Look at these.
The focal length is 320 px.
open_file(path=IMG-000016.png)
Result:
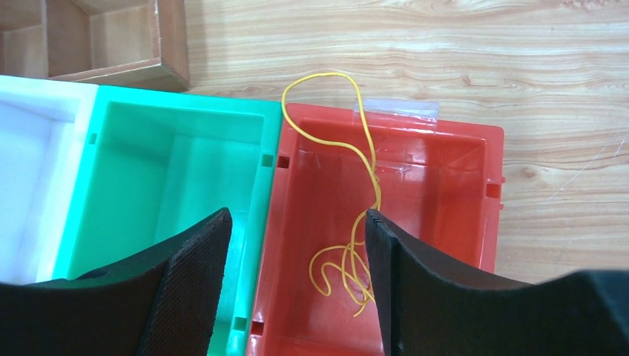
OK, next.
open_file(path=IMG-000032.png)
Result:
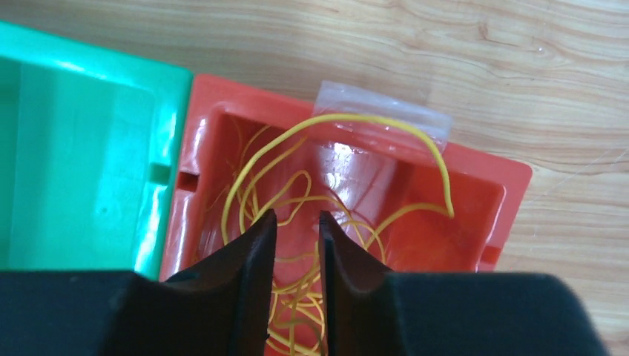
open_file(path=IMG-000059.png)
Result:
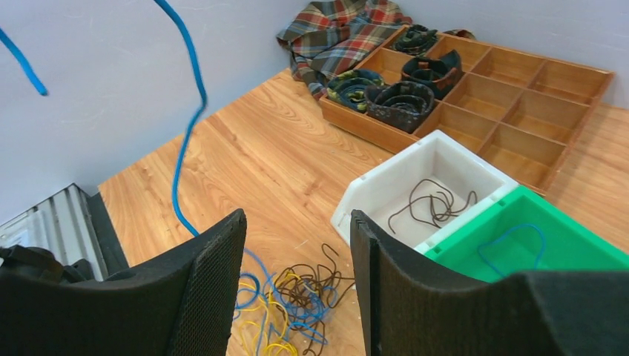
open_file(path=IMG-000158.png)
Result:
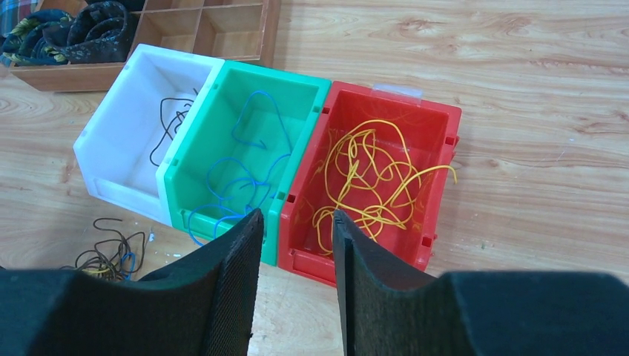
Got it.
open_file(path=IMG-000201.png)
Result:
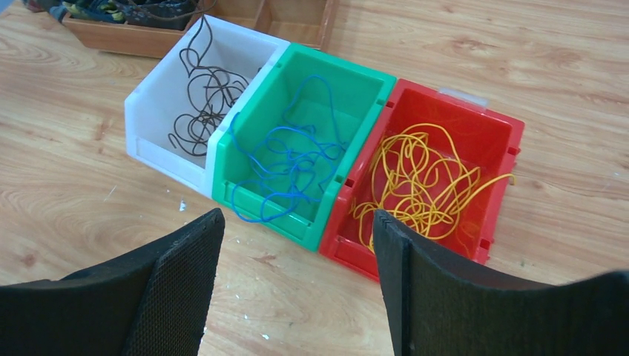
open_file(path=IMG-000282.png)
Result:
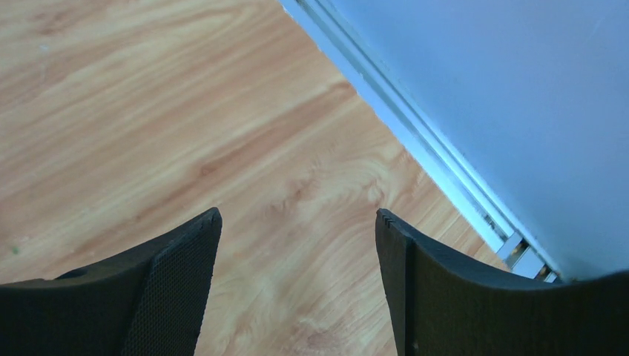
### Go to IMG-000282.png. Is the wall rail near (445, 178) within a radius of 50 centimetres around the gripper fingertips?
yes

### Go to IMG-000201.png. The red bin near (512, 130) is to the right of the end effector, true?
yes

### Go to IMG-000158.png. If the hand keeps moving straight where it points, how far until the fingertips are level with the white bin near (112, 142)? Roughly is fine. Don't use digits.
eighteen centimetres

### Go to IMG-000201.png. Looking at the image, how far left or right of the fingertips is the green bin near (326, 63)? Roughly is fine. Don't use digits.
two centimetres to the right

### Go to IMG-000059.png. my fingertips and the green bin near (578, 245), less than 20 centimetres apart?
no

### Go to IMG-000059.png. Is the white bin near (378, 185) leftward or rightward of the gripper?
right

